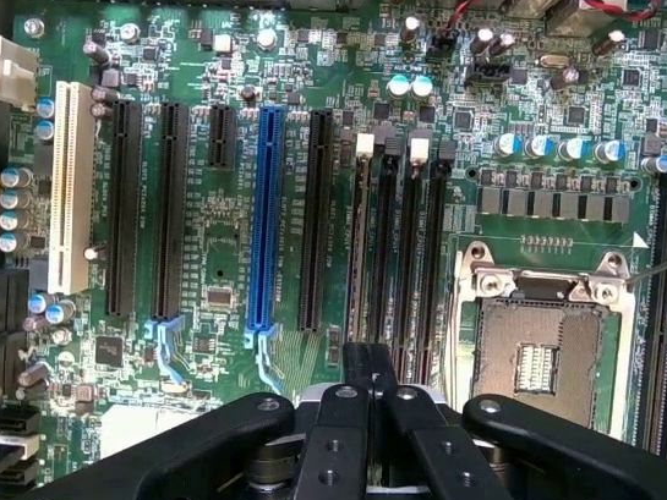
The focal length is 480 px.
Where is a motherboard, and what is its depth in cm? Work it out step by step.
Location: (280, 186)
Opposite edges: (0, 242), (659, 196)
Size in the image = √((659 - 0)² + (242 - 196)²) = 661 px
Actual size ≈ 27.5 cm
Distance from the camera = focal length × actual size / size in the image = 480 × 27.5 / 661 = 20.0 cm
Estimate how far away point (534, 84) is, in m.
0.197
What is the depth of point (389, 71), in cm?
20.0
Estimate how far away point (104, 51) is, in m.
0.200
